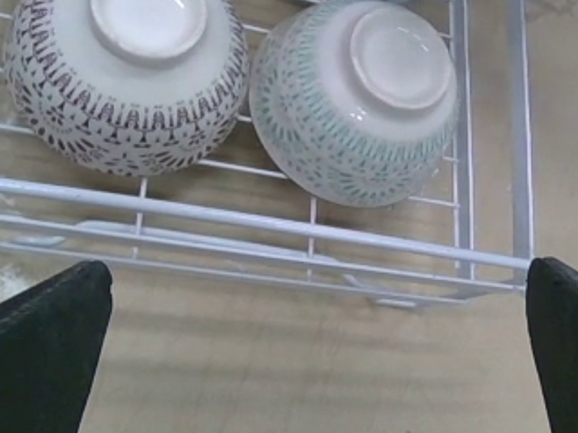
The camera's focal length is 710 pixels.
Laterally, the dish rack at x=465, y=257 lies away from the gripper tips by 5 cm right.
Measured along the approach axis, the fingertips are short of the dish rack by 8 cm.
